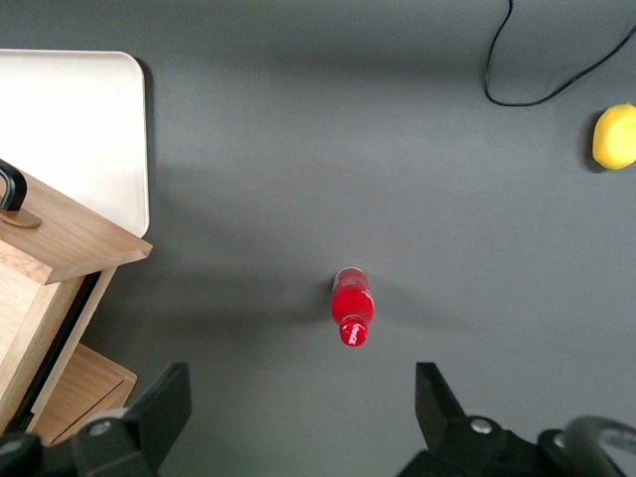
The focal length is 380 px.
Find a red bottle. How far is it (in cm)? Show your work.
Position in the image: (353, 307)
Edge pixels: (330, 307), (374, 307)
Size in the image = 374 - 330 = 44 px
Real size ~ 5.1 cm
Depth = focal length * real size / size in the image = 380 * 5.1 / 44 = 44.0 cm
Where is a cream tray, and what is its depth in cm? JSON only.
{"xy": [70, 130], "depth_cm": 55.5}
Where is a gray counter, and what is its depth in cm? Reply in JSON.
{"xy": [328, 149], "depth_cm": 54.2}
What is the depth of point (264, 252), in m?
0.570
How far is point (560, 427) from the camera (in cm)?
59.1
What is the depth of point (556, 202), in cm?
53.8
